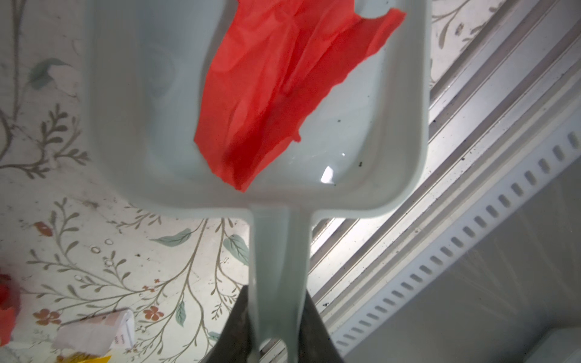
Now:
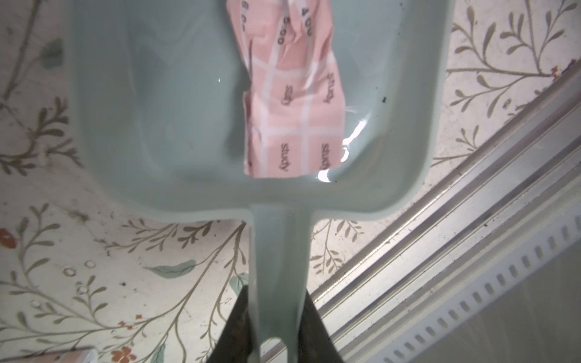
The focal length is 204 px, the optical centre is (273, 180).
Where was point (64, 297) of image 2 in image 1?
[97, 270]
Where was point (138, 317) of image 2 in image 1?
[156, 281]
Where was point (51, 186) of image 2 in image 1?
[64, 183]
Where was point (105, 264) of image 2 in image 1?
[120, 240]
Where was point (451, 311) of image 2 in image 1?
[443, 248]
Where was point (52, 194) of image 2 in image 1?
[66, 189]
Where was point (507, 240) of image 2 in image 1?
[490, 171]
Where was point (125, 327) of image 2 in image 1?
[148, 290]
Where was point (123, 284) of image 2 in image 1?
[138, 255]
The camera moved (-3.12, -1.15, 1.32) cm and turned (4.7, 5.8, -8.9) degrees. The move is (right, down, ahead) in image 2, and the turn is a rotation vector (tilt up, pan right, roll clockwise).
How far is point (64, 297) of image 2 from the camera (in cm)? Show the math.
Same point in image 1: (97, 270)
Lens distortion: small, but non-square pixels can throw off triangulation
Depth by eye: about 11.7 cm
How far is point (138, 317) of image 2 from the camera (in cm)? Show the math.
Same point in image 1: (156, 281)
Lens distortion: small, but non-square pixels can throw off triangulation
Depth by eye: about 12.8 cm
